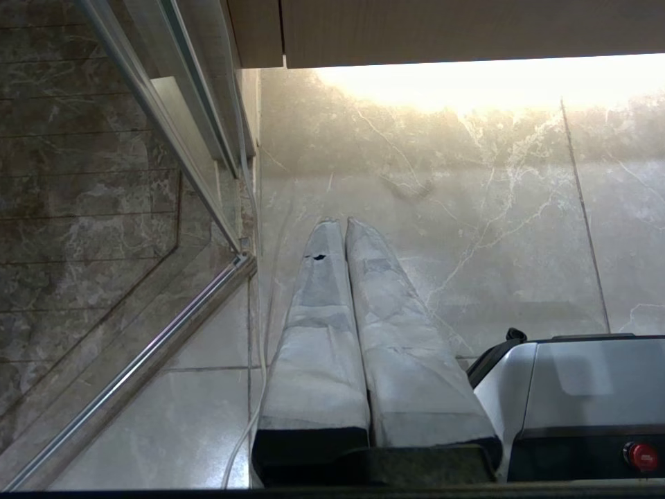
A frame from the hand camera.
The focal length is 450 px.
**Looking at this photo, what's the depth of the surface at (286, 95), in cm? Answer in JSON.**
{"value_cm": 83.9}

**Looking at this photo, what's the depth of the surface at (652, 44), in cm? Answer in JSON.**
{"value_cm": 62.1}

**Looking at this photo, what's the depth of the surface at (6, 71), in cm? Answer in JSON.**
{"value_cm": 79.3}

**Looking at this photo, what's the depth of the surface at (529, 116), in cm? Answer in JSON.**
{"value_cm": 85.5}

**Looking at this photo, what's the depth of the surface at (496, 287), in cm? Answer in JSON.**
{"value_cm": 76.5}

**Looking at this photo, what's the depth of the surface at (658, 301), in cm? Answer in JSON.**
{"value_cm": 77.3}

